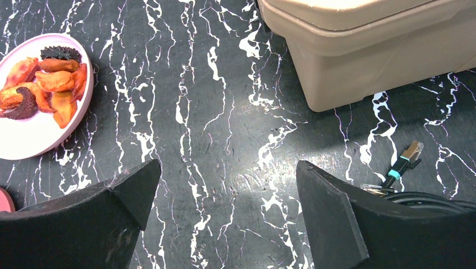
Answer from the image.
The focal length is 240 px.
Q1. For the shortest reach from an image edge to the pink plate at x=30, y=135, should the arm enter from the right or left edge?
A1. left

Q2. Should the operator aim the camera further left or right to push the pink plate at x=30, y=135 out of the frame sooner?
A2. right

